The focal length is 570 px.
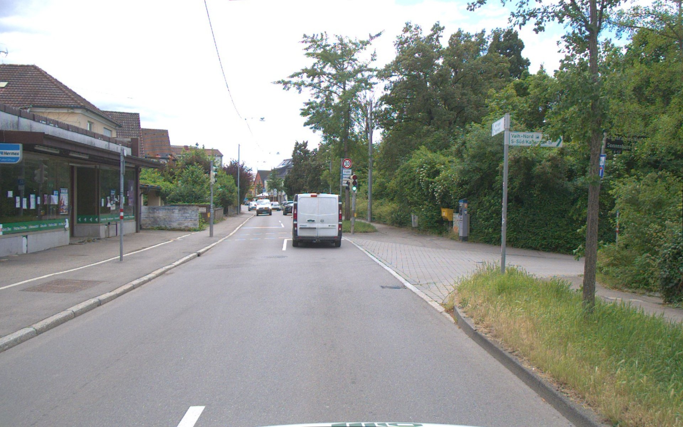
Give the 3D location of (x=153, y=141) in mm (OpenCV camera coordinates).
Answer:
(-24915, -8342, 73835)

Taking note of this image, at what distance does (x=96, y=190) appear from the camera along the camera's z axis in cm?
2824

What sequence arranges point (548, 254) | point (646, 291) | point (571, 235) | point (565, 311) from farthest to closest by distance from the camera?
point (571, 235) > point (548, 254) > point (646, 291) > point (565, 311)

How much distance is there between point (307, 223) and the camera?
67.7ft

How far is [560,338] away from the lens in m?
5.75

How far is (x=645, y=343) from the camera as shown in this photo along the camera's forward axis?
17.4 ft

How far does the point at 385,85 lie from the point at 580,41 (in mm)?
31963

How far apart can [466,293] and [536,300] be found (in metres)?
1.58

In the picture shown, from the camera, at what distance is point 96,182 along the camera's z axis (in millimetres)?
28218

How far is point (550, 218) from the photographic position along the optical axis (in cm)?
2402

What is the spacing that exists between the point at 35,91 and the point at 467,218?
30555mm

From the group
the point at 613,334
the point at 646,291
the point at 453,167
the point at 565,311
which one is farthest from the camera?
the point at 453,167

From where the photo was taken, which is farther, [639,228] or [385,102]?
[385,102]

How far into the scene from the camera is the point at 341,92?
36.4 m

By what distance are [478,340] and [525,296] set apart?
1564 mm

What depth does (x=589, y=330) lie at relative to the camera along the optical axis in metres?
5.94

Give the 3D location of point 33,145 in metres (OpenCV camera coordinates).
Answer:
(-8.39, -1.66, 15.39)

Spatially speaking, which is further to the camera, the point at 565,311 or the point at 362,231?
the point at 362,231

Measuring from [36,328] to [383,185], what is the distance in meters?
39.9

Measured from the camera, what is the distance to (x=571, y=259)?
69.3 ft

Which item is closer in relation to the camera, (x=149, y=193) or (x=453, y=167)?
(x=453, y=167)

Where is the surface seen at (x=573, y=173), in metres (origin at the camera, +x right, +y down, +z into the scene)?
(10.15, -1.55, 25.74)

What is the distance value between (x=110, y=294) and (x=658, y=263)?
9.99 meters
